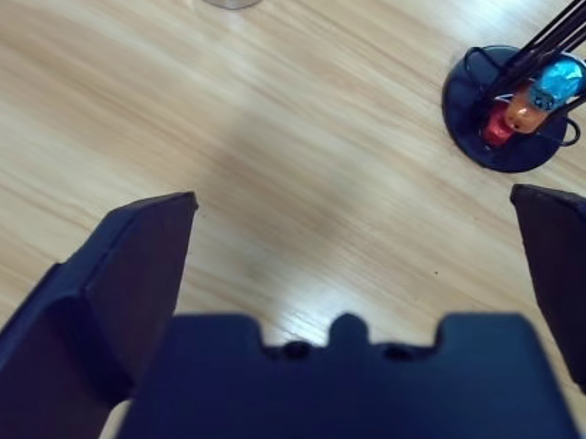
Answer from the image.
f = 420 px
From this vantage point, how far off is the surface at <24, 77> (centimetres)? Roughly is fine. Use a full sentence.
Measured from the camera, the surface at <24, 77> is 32 cm away.
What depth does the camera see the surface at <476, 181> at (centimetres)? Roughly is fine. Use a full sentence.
Relative to the camera, the surface at <476, 181> sits at a depth of 33 cm.
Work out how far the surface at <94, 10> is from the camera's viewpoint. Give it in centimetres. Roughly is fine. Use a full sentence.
The surface at <94, 10> lies at roughly 33 cm from the camera.
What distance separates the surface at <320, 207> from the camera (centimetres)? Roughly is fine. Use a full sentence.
From the viewpoint of this photo, the surface at <320, 207> is 32 cm away.
